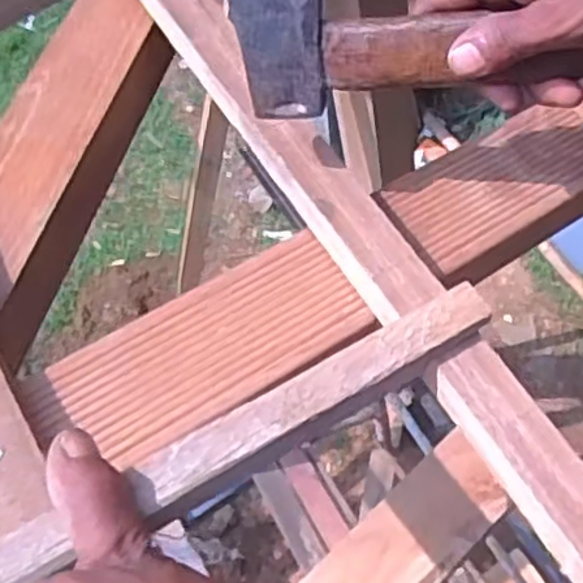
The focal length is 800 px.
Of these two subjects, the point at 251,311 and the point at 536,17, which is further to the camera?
the point at 251,311

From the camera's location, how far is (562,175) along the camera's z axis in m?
0.480

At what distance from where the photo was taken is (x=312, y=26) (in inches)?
15.17

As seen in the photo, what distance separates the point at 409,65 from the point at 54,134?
0.765 feet

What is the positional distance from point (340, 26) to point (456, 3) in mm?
58

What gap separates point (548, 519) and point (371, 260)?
15.2cm

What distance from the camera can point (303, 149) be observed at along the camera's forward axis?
45.5 cm

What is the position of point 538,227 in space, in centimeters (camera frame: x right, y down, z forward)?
(14.8, -3.8, 46.8)

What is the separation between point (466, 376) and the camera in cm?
39.2

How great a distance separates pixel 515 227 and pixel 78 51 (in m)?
0.312

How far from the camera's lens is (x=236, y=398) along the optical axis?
41.4 cm

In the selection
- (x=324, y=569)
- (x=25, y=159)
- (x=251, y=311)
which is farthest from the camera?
(x=324, y=569)

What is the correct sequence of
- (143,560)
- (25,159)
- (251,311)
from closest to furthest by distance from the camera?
(143,560) → (251,311) → (25,159)

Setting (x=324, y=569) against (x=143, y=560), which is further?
(x=324, y=569)

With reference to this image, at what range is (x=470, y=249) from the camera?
455 millimetres

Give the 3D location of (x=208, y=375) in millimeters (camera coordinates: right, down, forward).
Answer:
(-41, 41, 422)

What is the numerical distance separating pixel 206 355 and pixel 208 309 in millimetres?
26

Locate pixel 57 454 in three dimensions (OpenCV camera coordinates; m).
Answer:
(-0.091, 0.063, 0.339)

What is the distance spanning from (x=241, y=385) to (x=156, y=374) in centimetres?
4.3

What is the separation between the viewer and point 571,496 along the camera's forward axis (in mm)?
364

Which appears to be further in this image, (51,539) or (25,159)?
(25,159)

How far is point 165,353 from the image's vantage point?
42.7 centimetres

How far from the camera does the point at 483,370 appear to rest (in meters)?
0.394
